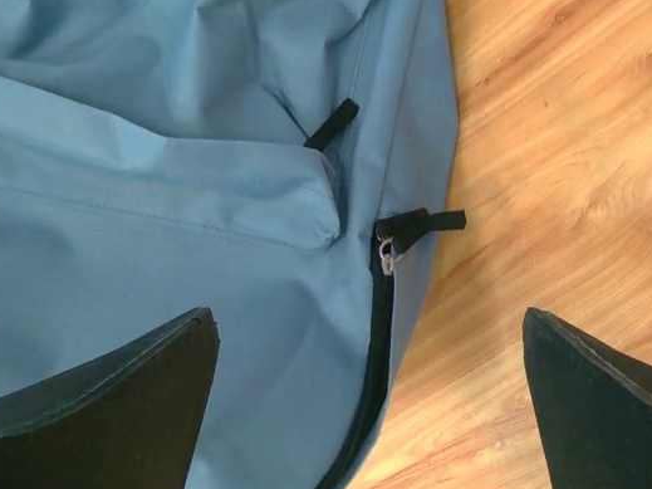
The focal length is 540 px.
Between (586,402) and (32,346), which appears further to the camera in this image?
(32,346)

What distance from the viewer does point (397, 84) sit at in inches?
11.77

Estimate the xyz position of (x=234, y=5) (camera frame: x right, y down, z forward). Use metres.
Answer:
(-0.046, -0.120, 0.278)

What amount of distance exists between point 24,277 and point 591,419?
0.275m

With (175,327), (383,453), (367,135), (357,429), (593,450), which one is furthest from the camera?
(383,453)

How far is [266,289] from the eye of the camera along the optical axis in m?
0.295

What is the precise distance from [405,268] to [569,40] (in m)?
0.167

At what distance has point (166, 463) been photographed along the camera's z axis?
0.115m

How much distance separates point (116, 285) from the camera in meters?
0.290

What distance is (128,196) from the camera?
0.941 ft

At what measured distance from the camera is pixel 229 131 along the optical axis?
0.936 feet

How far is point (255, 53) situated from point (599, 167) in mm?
202

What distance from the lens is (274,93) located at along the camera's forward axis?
0.296 metres

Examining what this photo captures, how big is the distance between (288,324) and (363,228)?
66 millimetres

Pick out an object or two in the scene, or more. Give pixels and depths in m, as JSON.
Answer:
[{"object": "bag", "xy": [93, 145], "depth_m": 0.270}]

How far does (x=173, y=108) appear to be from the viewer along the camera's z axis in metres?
0.279

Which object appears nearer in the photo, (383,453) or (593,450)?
(593,450)

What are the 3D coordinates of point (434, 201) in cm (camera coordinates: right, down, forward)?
(6.7, -2.6, 32.7)
